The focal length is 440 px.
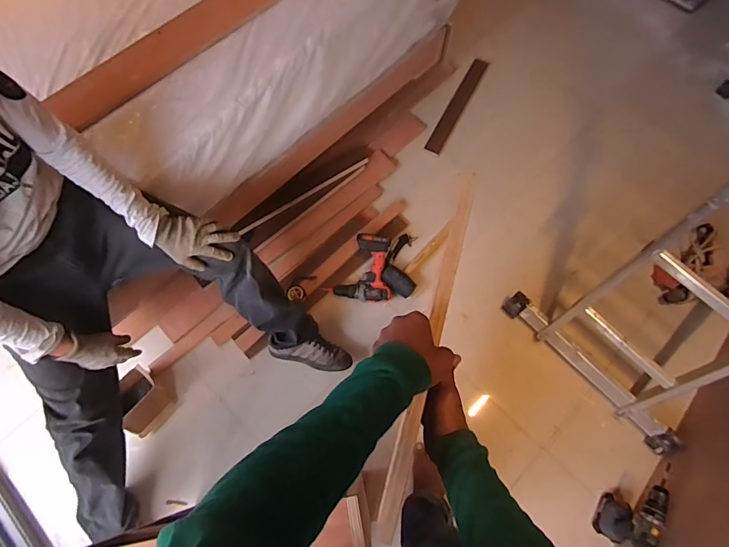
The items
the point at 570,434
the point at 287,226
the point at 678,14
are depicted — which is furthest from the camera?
the point at 678,14

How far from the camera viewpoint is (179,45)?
1163 millimetres

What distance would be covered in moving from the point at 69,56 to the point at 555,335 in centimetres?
155.4

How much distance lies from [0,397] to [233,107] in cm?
121.0

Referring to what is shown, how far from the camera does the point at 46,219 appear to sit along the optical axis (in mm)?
922

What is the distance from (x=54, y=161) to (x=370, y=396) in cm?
83.7

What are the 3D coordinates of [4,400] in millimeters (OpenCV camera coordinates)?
(-1161, 408, 1416)

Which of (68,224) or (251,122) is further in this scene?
(251,122)

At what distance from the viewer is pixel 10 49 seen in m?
1.080

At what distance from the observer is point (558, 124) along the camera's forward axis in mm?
1669

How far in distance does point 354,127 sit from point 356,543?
4.472 ft

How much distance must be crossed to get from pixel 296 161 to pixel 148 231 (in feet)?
2.266

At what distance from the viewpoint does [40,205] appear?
2.958 ft

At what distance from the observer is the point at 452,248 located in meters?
0.613

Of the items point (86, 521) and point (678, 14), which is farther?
point (678, 14)

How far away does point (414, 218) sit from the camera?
155.8cm

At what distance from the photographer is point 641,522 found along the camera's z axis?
104.4 centimetres

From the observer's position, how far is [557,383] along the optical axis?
134.2 cm

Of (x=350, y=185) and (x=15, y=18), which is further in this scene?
(x=350, y=185)

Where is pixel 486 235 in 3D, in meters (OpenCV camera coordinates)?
(0.419, -0.131, 1.504)

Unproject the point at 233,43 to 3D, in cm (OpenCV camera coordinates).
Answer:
(-35.3, -61.9, 118.5)

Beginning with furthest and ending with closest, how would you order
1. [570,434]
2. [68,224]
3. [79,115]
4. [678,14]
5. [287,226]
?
[678,14], [287,226], [570,434], [79,115], [68,224]

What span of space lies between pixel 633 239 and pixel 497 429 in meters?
0.928
